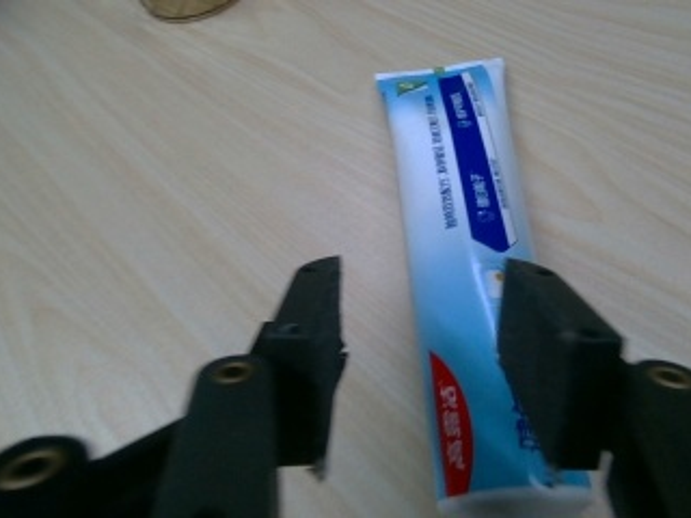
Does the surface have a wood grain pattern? Yes, it does
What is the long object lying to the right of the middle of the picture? A squeeze tube, like toothpaste
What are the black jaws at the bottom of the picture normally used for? Gripping and picking things up
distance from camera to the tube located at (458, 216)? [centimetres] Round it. Estimated at 16 cm.
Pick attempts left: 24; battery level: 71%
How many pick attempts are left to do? There are 24 pick attempts left.
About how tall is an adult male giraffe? An adult male giraffe is about 5 to 5.5 metres tall.
